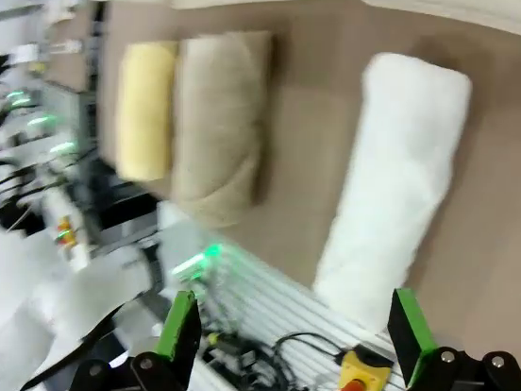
I'm curious how wide the white towel is. No need to be exact. Say it as you would aloud.
seventy-four millimetres
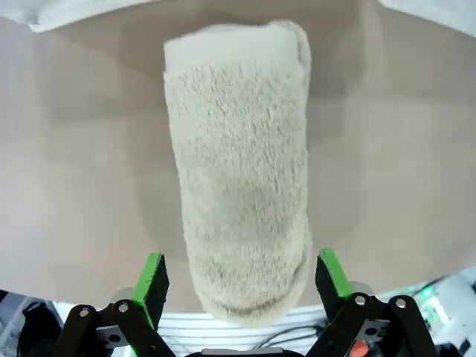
I'm curious how wide the beige rolled terry-cloth towel is. No need to be exact. Say it as you would aloud.
eighty millimetres
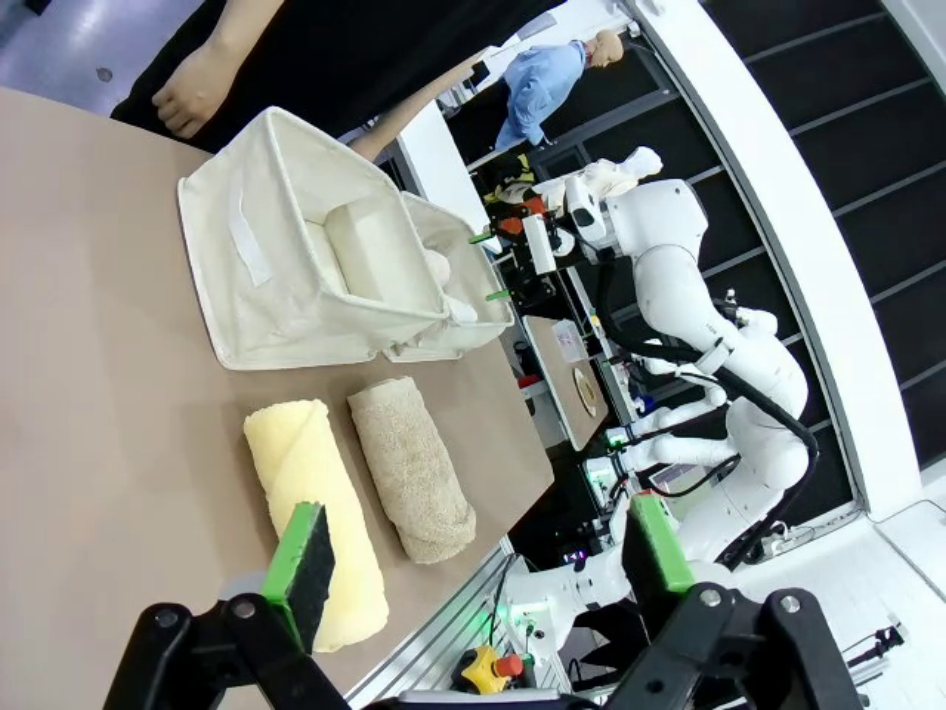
I'm curious how wide the beige towel near <413, 468> is. No need to be exact. Say it as you would aloud.
eighty-eight millimetres
